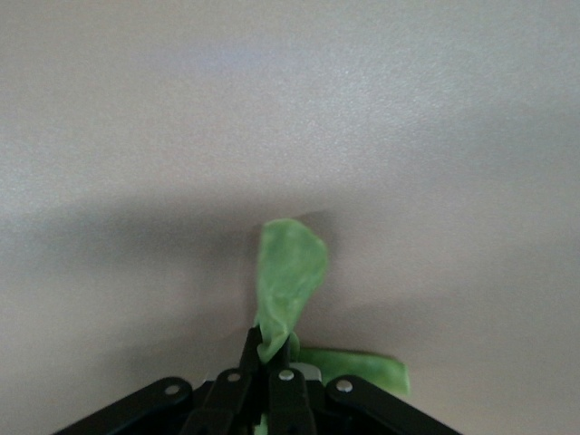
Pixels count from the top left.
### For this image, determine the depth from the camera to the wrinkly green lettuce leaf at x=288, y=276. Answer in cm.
Somewhere near 14.0 cm.

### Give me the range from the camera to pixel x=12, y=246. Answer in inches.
Roughly 5.7 in.

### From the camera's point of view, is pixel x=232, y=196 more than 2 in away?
yep

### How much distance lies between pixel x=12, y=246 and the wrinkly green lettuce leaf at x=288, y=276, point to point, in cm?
About 11.7 cm.

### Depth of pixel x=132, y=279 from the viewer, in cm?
14.9 cm or so.

